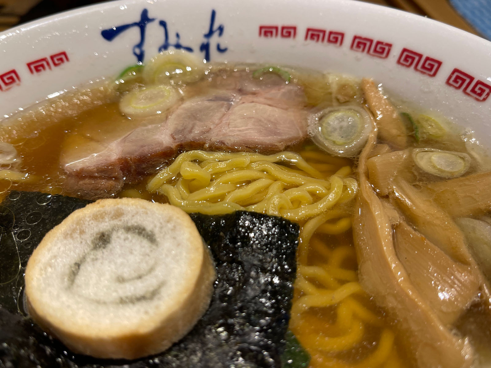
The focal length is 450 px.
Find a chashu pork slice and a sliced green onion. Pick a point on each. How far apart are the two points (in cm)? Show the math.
Chashu pork slice: pixel (188, 131), depth ≈ 13.9 cm
Sliced green onion: pixel (341, 130), depth ≈ 14.2 cm
Difference in the image plane ≈ 4.8 cm
Depth difference = 14.2 − 13.9 = 0.3 cm
Total distance = √(difference in the image plane² + depth difference²) = √(4.8² + 0.3²) = 4.8 cm
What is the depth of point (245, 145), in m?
0.138
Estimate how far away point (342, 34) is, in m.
0.149
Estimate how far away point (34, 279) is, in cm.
9.6
